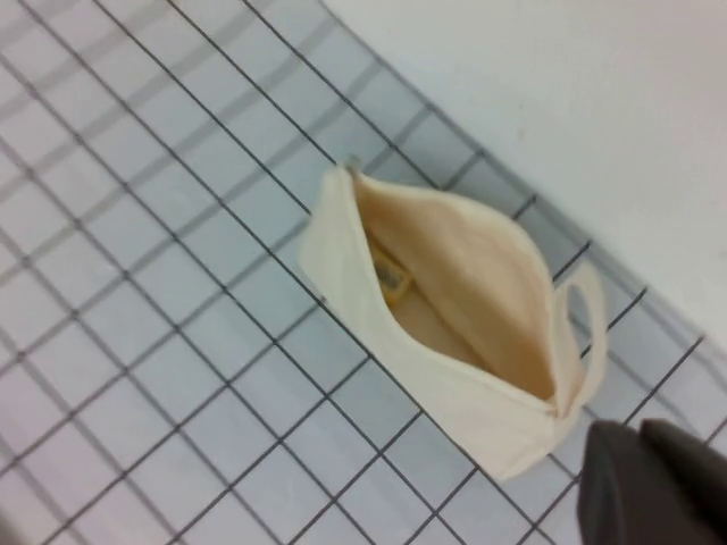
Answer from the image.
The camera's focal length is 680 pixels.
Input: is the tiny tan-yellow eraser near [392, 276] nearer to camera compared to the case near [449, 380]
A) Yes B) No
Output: B) No
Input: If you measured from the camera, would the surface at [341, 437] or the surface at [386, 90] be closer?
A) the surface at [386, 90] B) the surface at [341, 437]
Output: B) the surface at [341, 437]
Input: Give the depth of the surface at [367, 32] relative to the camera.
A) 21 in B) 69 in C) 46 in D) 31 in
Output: A) 21 in
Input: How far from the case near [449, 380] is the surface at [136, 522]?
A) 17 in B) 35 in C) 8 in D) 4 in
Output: C) 8 in
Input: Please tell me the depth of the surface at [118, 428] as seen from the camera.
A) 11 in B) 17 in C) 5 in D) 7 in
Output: B) 17 in
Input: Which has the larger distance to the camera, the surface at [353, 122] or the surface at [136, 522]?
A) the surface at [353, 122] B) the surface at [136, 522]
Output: A) the surface at [353, 122]
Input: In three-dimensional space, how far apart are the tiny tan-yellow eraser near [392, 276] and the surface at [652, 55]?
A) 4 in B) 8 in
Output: B) 8 in
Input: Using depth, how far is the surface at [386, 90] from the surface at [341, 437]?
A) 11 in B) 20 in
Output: A) 11 in
